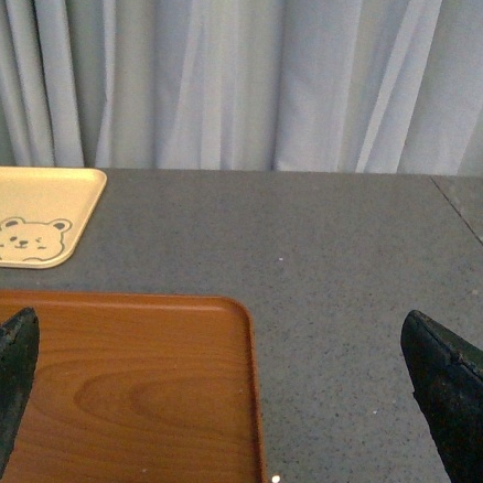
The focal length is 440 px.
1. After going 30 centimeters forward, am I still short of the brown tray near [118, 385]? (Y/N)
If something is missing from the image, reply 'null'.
N
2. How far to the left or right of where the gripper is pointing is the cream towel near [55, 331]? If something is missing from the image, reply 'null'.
null
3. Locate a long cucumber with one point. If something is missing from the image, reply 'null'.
null
